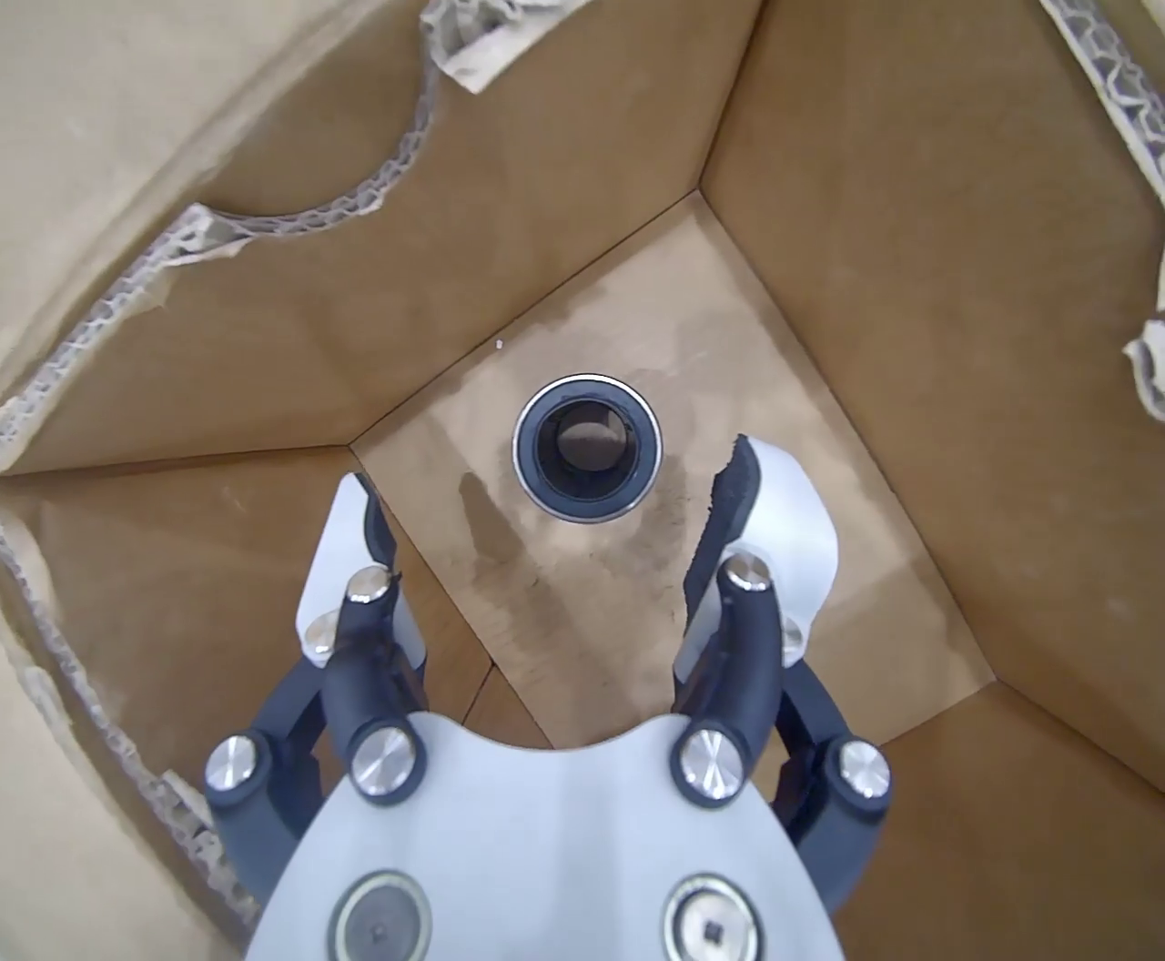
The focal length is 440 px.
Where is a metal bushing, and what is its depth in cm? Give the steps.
Pixel: (588, 445)
Opposite edges: (512, 448), (662, 448)
Size in the image = 662 - 512 = 150 px
True size ~ 5.0 cm
Distance from the camera = focal length * true size / size in the image = 440 * 5.0 / 150 = 14.7 cm
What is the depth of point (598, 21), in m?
0.080
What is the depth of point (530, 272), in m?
0.173
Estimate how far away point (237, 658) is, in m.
0.119
